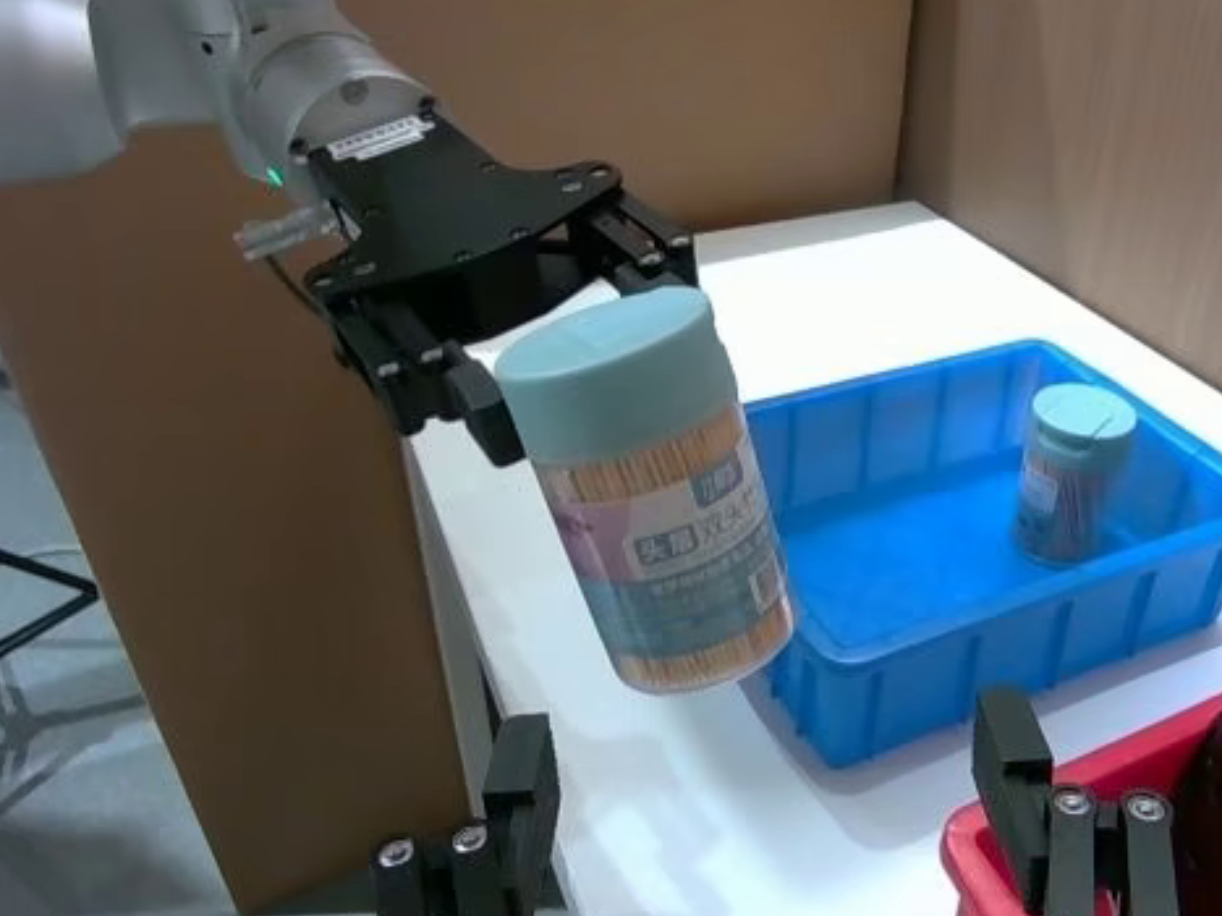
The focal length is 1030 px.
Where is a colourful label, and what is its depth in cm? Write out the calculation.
Location: (679, 566)
Edges: (575, 572), (770, 522)
Span in pixels = sqrt((770 - 575)**2 + (572 - 522)**2) = 201 px
Actual span ~ 4.4 cm
Distance from the camera = focal length * actual span / span in pixels = 1030 * 4.4 / 201 = 22.5 cm
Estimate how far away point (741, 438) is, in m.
0.22
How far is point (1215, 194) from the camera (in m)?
0.65
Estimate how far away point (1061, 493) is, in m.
0.50
